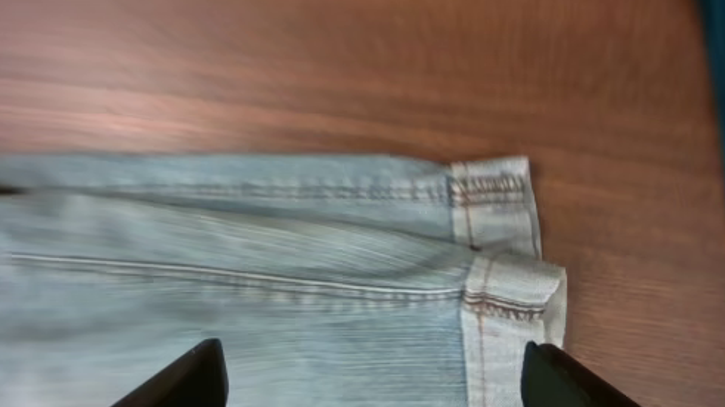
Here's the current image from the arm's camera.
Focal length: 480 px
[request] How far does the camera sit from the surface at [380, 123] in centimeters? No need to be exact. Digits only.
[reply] 22
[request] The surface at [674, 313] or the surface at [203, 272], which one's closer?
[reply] surface at [674, 313]
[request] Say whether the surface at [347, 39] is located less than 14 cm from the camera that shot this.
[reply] no
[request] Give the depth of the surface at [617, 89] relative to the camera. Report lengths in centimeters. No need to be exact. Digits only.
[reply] 21
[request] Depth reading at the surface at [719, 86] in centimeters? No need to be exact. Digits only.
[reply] 20
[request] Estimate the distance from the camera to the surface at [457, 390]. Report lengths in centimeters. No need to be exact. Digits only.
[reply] 22
